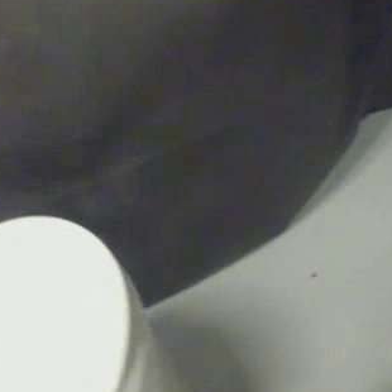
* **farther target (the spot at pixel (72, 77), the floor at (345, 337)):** the floor at (345, 337)
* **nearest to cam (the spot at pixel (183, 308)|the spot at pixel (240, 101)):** the spot at pixel (240, 101)
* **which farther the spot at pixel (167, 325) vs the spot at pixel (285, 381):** the spot at pixel (167, 325)
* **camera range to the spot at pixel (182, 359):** 51 centimeters
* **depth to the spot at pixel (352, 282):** 50 centimeters
